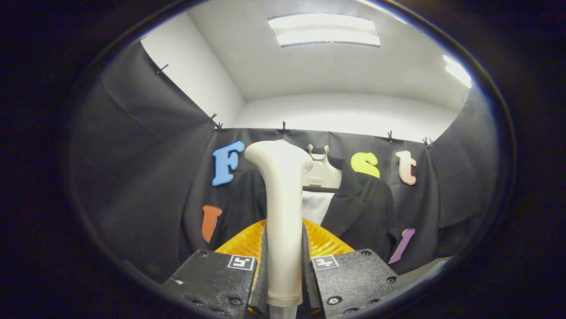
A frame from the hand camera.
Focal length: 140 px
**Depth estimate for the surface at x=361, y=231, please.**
0.228 m, roughly.

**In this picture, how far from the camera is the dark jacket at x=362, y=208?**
The depth is 0.255 m.

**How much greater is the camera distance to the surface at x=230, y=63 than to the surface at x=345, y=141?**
By about 0.604 m.

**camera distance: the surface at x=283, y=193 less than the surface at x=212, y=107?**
Yes.

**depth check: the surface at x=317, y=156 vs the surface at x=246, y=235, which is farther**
My answer is the surface at x=317, y=156.

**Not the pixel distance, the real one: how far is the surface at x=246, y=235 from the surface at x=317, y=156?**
Roughly 0.303 m.

